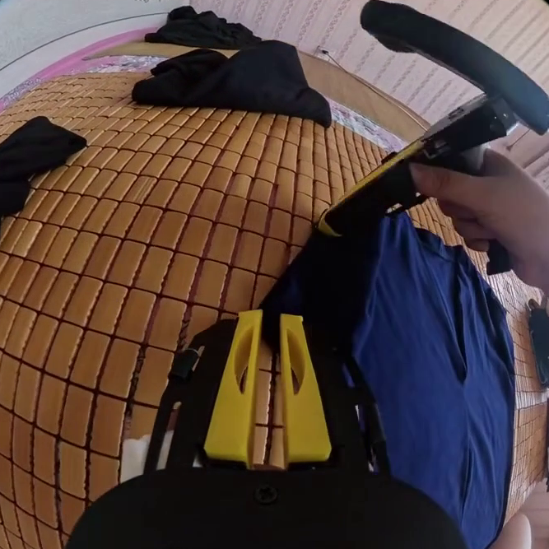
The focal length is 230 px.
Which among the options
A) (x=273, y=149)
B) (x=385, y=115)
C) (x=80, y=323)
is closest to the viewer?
(x=80, y=323)

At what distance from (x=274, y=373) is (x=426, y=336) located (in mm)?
240

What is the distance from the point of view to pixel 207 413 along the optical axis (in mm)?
63

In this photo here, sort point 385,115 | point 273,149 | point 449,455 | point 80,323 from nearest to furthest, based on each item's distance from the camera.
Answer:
point 80,323 → point 449,455 → point 273,149 → point 385,115

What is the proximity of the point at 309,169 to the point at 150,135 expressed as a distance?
0.855ft

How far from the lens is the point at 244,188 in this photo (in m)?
0.291

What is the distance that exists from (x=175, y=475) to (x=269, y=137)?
0.456 meters

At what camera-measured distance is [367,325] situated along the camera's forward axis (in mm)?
249

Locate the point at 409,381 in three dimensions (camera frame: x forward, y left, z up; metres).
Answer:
(0.237, -0.169, -0.127)

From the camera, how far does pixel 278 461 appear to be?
15.3 cm

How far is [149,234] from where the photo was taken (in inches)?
8.68

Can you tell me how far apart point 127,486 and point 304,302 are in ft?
0.686

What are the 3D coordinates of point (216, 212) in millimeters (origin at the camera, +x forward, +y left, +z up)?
(259, 65, 72)

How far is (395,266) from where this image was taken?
0.320 meters

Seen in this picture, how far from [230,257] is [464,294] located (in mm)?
463

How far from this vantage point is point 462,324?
32.9 cm

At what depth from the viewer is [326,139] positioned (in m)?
0.467

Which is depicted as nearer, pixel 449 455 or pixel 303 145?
pixel 449 455

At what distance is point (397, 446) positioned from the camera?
188mm

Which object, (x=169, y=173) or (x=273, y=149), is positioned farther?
(x=273, y=149)

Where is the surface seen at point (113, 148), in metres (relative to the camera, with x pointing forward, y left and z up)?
(0.266, 0.230, 0.192)

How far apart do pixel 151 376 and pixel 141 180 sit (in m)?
0.229

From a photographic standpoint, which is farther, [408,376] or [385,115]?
[385,115]
